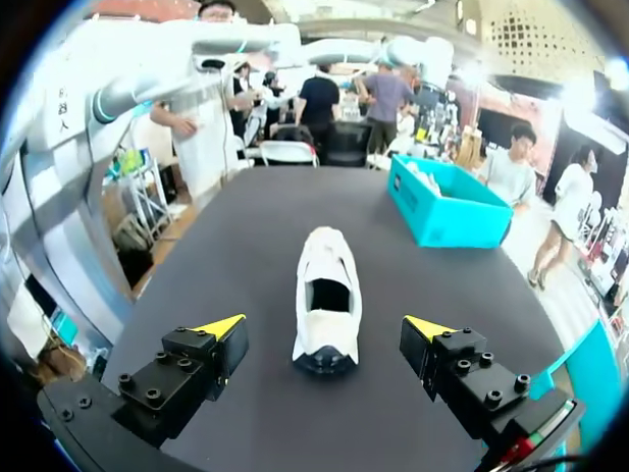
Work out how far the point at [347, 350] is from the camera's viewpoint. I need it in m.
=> The point at [347, 350] is at a depth of 0.235 metres.
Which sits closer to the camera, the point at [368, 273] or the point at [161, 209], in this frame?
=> Of the point at [368, 273] and the point at [161, 209], the shallower in depth is the point at [368, 273].
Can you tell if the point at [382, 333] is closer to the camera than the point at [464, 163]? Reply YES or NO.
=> YES
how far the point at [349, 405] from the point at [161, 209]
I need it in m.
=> In the real scene, the point at [349, 405] and the point at [161, 209] are separated by 2.395 metres, point to point.
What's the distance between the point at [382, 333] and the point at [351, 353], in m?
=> The distance of the point at [382, 333] from the point at [351, 353] is about 0.080 metres.
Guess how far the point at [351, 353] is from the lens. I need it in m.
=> The camera sees the point at [351, 353] at a depth of 0.260 metres.
